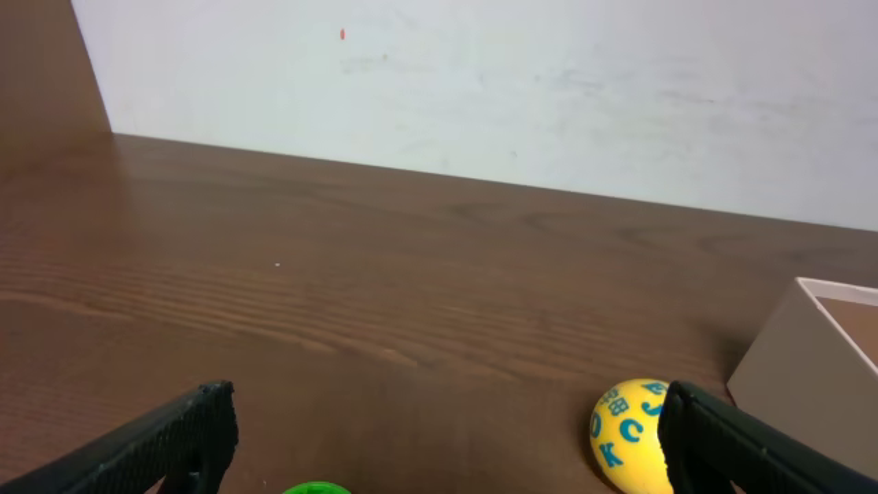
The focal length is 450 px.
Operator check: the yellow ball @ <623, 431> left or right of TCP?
right
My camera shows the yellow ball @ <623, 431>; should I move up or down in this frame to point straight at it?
down
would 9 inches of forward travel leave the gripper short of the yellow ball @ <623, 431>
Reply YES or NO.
NO
